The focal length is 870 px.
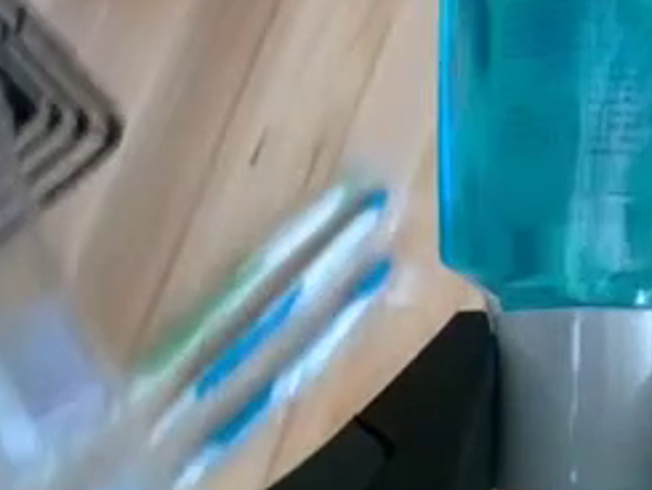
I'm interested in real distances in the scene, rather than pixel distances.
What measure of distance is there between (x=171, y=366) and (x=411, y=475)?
0.299 meters

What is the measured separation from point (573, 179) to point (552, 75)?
0.038ft

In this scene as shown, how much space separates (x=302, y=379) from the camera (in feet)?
1.298

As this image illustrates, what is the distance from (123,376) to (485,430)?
11.29 inches

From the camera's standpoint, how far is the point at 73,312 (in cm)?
33.7

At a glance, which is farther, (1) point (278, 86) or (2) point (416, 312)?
(2) point (416, 312)

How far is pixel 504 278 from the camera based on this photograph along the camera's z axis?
0.092 metres

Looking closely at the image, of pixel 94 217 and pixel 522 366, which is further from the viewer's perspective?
pixel 94 217

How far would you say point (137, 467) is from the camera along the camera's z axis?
364 millimetres

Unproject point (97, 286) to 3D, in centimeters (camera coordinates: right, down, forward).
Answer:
(-8.1, 1.5, 34.0)

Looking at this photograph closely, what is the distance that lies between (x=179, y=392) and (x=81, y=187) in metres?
0.092

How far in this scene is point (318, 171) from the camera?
380mm

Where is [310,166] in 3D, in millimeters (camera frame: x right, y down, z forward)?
(-5, -34, 378)

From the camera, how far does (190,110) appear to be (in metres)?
0.345

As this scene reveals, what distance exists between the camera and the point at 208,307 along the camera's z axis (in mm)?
363

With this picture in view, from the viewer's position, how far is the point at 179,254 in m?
0.354
